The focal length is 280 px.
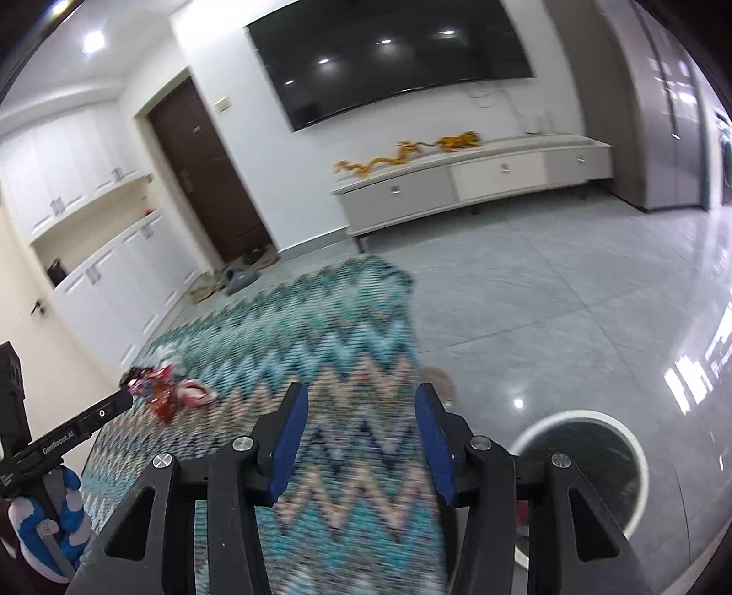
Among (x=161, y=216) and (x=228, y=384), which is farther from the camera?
(x=161, y=216)

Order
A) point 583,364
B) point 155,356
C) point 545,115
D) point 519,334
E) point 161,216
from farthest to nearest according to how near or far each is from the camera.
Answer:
point 161,216, point 545,115, point 519,334, point 583,364, point 155,356

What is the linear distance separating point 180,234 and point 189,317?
37.75 inches

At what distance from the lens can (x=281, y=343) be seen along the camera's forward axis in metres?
0.348

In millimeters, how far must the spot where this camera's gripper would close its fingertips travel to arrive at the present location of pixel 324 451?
114

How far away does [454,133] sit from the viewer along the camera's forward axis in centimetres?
136.6

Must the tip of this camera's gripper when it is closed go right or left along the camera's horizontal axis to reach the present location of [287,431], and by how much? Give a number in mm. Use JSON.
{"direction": "left", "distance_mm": 26}

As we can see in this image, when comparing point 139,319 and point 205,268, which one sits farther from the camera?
point 205,268

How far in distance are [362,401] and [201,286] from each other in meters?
2.585

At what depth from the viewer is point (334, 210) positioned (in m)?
1.760

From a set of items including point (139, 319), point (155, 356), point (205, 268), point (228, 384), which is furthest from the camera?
point (205, 268)

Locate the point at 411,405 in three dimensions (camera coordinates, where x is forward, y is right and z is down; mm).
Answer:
(230, 43, 74)

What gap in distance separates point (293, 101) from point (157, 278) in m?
1.823

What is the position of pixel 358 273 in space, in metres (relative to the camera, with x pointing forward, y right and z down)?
(0.414, -0.004, -0.068)

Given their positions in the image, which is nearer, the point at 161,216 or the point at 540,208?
the point at 540,208

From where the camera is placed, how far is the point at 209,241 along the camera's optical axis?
2.524 meters

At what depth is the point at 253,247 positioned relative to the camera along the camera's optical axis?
2.590 m

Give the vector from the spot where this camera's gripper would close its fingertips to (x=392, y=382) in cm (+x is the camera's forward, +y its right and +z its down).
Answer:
(11.5, 2.7, 2.0)

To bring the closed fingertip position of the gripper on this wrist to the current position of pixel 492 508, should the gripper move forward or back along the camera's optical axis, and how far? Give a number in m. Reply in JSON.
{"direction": "back", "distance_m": 0.078}

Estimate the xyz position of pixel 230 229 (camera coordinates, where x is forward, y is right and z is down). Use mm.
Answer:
(2484, -1294, -887)

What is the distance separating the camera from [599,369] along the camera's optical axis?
0.571 metres

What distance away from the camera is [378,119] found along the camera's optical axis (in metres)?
1.352

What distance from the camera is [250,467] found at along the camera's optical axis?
70 mm

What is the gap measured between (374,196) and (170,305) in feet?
6.461

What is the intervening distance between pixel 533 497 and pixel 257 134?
1959mm

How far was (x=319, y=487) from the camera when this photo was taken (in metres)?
0.188

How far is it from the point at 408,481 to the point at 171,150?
313.5cm
